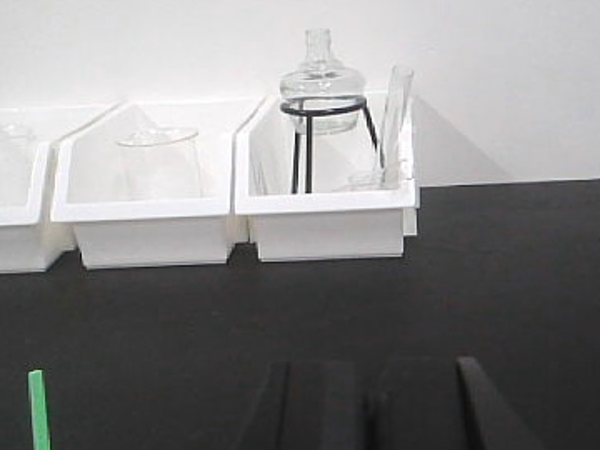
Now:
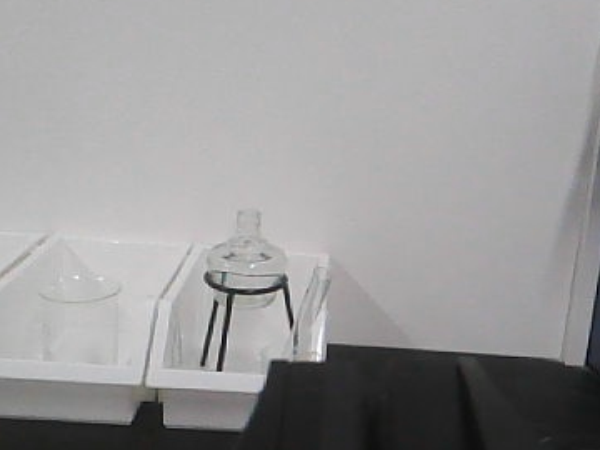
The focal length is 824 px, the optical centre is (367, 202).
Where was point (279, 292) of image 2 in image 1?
[359, 113]
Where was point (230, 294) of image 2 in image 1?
[309, 117]
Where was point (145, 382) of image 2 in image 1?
[234, 210]
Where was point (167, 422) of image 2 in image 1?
[262, 257]
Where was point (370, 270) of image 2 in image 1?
[456, 102]
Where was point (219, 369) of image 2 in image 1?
[307, 196]
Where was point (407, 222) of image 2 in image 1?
[490, 42]
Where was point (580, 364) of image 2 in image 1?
out of view
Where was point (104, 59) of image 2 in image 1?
out of view
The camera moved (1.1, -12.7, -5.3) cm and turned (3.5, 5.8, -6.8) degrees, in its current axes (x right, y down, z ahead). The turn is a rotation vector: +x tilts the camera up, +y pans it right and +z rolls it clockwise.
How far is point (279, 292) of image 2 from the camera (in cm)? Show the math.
Same point in image 1: (359, 113)
Lens distortion: small
Without the rotation = (359, 113) rotated by (-3.5, -5.8, 6.8) degrees = (283, 158)
Disparity in y = 158 - 292 = -134 px
Pixels from centre = 158 - 202 = -44 px
Depth = (focal length * move down - pixels from centre * move ahead) / disparity = (824 * (-12.7) - (-44) * (-5.3)) / (-134) = (-10464.8 - 233.2) / (-134) = -10698 / (-134) = 79.8 cm
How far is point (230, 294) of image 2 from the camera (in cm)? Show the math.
Same point in image 1: (309, 117)
Lens distortion: small
Without the rotation = (309, 117) rotated by (-3.5, -5.8, 6.8) degrees = (233, 156)
Disparity in y = 156 - 294 = -138 px
Pixels from centre = 156 - 202 = -46 px
Depth = (focal length * move down - pixels from centre * move ahead) / disparity = (824 * (-12.7) - (-46) * (-5.3)) / (-138) = (-10464.8 - 243.8) / (-138) = -10708.6 / (-138) = 77.6 cm
